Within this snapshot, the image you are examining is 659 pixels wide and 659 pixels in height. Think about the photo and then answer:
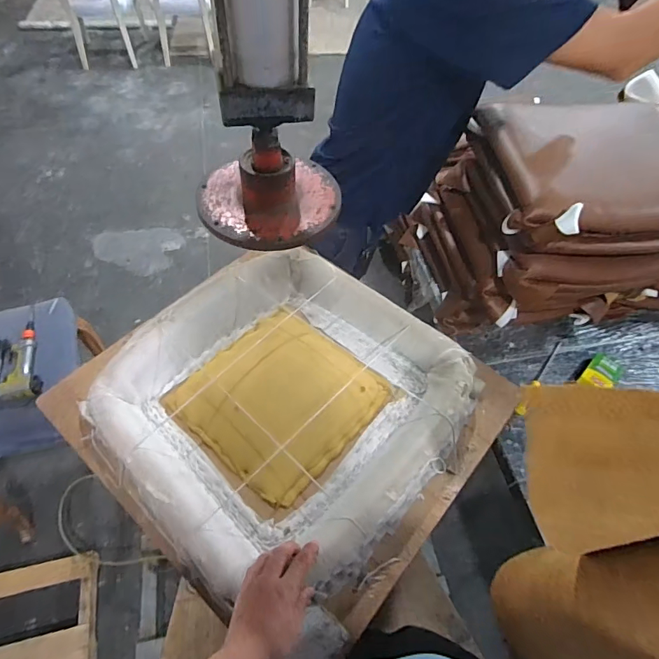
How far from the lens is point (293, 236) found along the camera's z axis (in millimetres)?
428

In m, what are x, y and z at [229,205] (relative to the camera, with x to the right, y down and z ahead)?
(-0.101, -0.125, 0.449)

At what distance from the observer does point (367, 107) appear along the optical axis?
0.89 meters

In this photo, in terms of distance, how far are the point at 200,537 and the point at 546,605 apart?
1.463 ft

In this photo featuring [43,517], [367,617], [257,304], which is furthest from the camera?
[43,517]

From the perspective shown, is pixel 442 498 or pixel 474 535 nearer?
pixel 442 498

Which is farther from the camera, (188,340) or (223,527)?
(188,340)

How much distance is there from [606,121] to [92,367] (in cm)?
133.1

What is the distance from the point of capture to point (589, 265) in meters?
1.02

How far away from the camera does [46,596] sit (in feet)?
4.80

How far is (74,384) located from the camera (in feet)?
2.71

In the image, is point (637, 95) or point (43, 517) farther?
point (43, 517)

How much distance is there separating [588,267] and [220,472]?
0.90 meters

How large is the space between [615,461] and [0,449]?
1389mm

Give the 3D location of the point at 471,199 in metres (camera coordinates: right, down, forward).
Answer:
(0.373, -0.341, 1.174)

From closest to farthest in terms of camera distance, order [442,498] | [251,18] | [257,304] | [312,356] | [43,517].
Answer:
[251,18], [442,498], [312,356], [257,304], [43,517]

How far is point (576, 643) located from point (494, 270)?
0.78m

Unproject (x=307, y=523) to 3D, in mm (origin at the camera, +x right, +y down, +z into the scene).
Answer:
(-34, 306, 702)

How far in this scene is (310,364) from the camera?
2.672 feet

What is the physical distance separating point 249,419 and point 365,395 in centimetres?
21.3

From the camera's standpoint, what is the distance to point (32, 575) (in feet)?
4.91

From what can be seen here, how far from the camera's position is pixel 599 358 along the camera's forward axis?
1.21m

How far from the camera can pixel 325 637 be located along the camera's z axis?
611 mm
